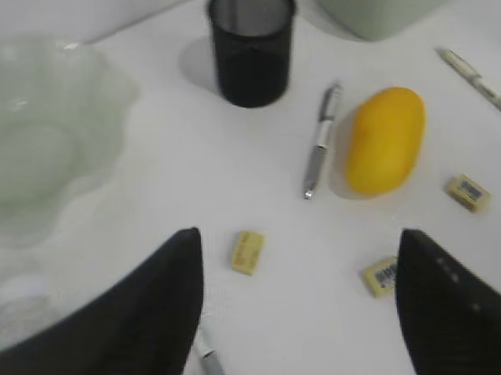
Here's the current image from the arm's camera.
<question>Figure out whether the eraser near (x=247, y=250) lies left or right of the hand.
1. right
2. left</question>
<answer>2</answer>
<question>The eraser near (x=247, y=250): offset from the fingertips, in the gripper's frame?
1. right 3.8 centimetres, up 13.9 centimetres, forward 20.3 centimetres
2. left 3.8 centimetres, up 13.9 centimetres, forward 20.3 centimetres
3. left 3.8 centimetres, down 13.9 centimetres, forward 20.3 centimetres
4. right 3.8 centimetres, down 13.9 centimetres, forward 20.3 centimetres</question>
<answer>3</answer>
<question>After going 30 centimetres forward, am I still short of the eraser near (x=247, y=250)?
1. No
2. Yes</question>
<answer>1</answer>
